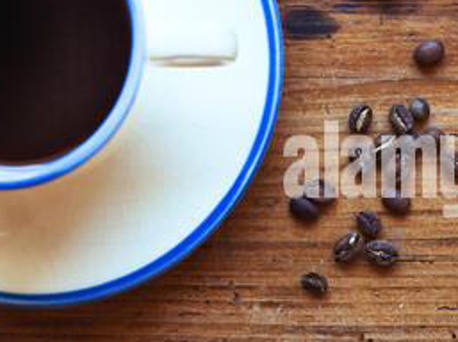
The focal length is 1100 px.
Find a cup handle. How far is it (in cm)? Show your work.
Position in the image: (193, 47)
Endpoints: (148, 47), (237, 45)
Span in the image = √((237 − 148)² + (47 − 45)²) = 89 px
Physical span ≈ 2.2 cm
Distance from the camera = focal length × physical span ÷ span in the image = 1100 × 2.2 ÷ 89 = 27.2 cm
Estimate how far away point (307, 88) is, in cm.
35.5
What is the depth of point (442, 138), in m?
0.355
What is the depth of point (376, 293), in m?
0.359
